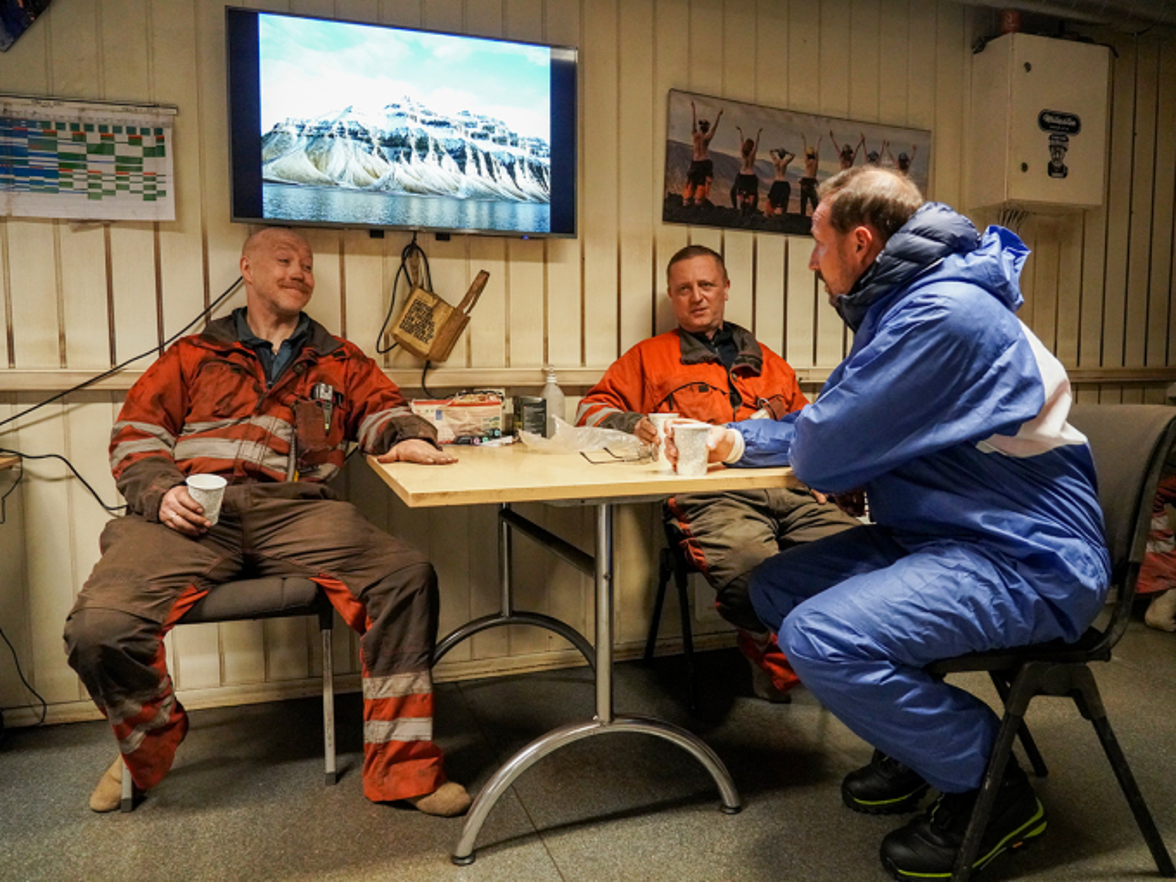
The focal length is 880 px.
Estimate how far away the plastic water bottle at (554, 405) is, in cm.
270.3
